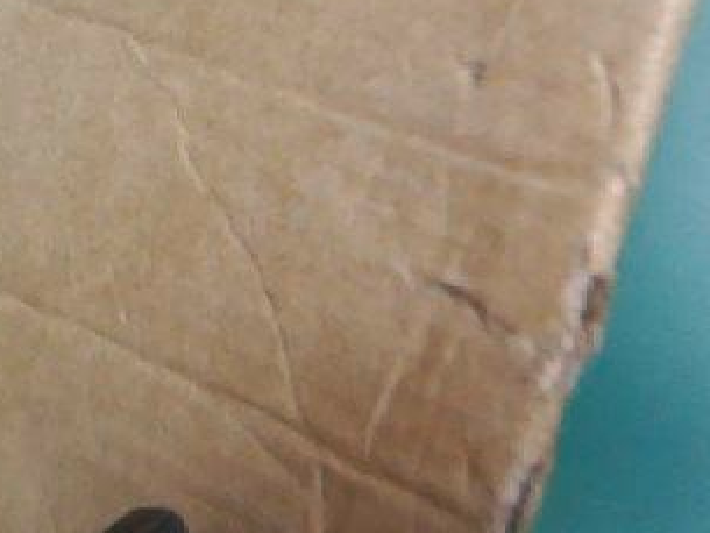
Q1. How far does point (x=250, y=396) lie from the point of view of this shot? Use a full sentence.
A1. Seen from the camera, point (x=250, y=396) lies at a depth of 5.6 inches.

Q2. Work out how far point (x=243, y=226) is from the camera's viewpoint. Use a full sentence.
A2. In camera coordinates, point (x=243, y=226) has a depth of 5.8 inches.

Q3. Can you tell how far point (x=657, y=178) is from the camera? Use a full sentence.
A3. Relative to the camera, point (x=657, y=178) sits at a depth of 8.6 inches.

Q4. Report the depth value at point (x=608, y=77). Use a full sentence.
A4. Point (x=608, y=77) lies at roughly 5.2 inches from the camera.

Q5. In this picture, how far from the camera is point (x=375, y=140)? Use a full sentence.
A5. The scene depth at point (x=375, y=140) is 5.6 inches.

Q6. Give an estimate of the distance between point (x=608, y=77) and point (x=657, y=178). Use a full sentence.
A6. The actual distance between point (x=608, y=77) and point (x=657, y=178) is close to 3.7 inches.

